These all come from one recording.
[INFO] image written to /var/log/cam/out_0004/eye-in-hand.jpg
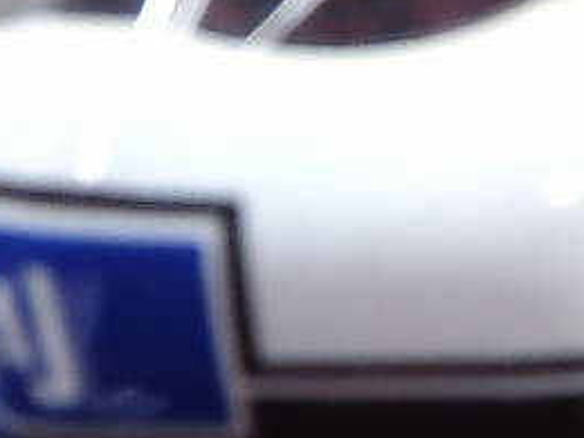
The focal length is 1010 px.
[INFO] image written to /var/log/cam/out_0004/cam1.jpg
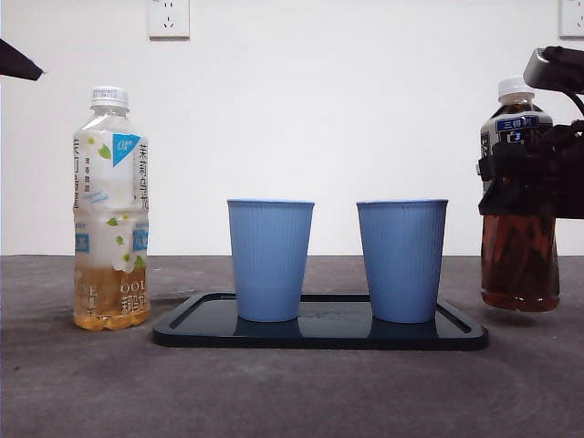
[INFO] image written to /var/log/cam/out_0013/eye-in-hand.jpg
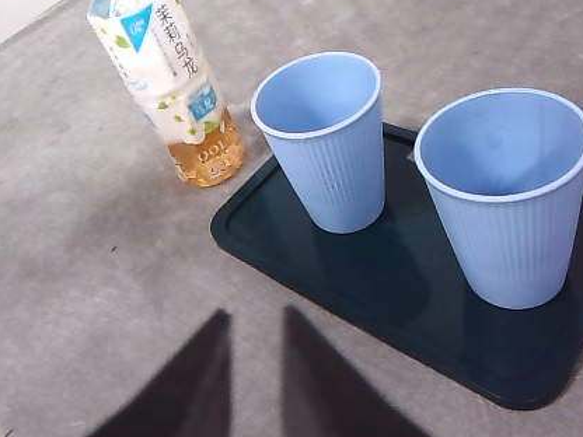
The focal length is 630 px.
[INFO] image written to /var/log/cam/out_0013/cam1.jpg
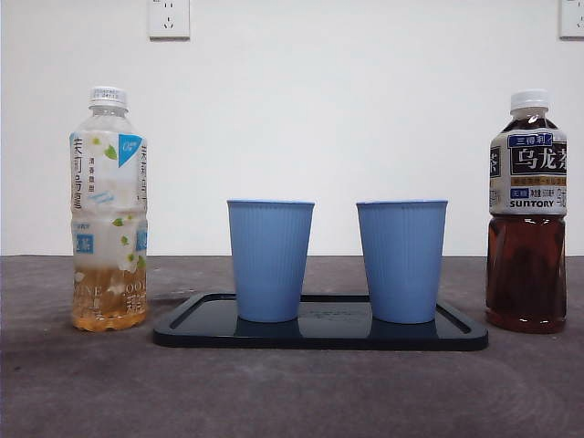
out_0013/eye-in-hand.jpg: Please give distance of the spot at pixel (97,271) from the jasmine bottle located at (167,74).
Around 0.166 m
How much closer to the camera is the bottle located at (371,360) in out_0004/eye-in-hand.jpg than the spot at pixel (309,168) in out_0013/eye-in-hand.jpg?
0.338 m
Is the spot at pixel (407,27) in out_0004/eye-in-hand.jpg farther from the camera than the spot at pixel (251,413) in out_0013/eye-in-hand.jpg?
No
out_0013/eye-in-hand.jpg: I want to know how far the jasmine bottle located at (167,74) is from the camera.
Around 0.424 m
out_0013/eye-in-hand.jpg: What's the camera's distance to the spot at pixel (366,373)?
Around 0.372 m
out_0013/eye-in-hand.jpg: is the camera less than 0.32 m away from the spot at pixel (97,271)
No
